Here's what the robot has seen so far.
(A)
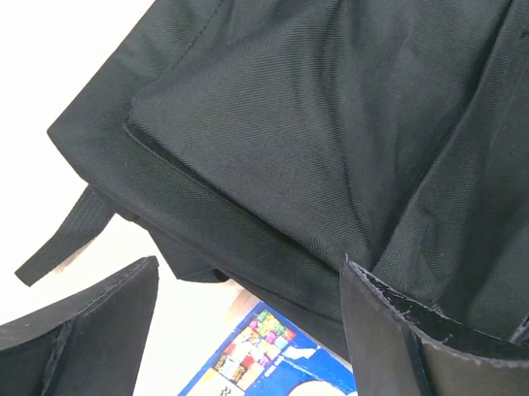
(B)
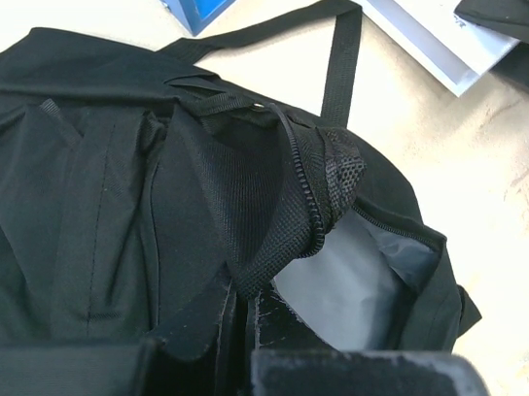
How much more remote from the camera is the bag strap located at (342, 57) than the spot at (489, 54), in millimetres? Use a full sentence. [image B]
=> The extra depth of the bag strap located at (342, 57) over the spot at (489, 54) is 70 mm.
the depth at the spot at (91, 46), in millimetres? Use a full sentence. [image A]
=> From where the picture was taken, the spot at (91, 46) is about 257 mm away.
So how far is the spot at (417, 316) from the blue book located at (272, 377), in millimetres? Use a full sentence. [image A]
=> The estimated distance from the blue book located at (272, 377) to the spot at (417, 316) is 178 mm.
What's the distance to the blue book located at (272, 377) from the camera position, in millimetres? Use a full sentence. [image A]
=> By my estimate, the blue book located at (272, 377) is 241 mm from the camera.
